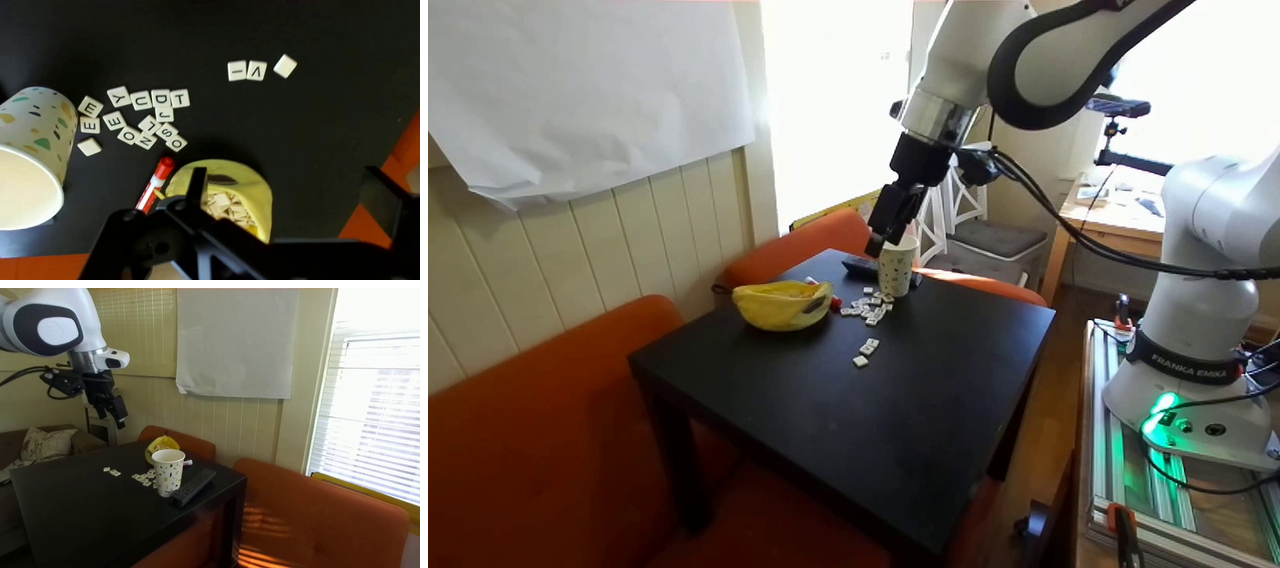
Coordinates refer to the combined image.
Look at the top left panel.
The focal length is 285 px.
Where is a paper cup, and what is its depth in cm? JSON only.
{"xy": [31, 124], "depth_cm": 22.2}
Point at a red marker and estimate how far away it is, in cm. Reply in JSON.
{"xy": [149, 193], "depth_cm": 36.0}
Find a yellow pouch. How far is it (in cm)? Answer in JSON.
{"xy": [255, 180], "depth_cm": 36.0}
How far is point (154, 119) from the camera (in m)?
0.32
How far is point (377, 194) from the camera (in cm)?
14.2
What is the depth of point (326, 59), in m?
0.31
